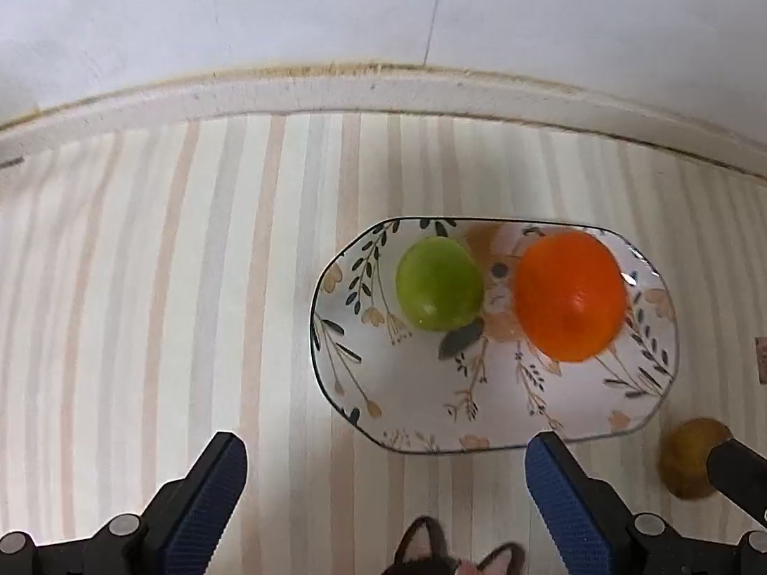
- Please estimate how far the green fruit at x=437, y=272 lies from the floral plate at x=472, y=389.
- 8.8 centimeters
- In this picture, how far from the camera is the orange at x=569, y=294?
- 23.5 centimeters
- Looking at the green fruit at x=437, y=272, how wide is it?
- 5.2 centimeters
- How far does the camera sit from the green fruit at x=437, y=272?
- 25.1 centimeters
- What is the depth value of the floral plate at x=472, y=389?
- 28.6 centimeters
